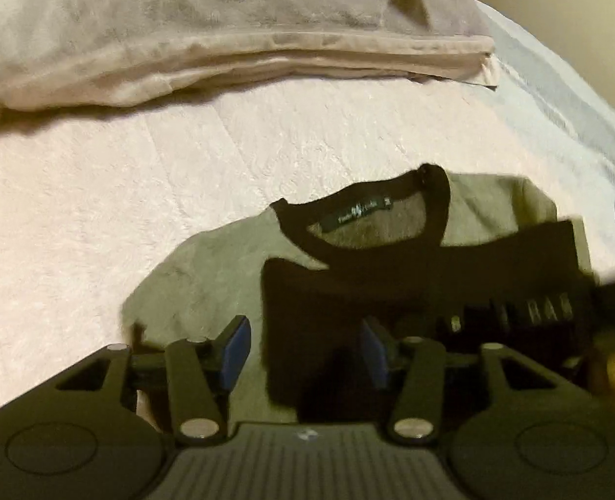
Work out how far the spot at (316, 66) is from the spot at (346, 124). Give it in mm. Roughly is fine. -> 84
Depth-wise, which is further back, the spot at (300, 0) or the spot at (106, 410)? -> spot at (300, 0)
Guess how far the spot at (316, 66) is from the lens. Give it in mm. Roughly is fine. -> 359
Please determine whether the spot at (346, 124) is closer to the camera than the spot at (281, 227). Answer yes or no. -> No
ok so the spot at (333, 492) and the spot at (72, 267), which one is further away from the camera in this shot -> spot at (72, 267)
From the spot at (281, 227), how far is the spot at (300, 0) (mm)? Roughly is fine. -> 233
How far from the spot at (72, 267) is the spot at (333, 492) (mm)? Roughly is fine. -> 209
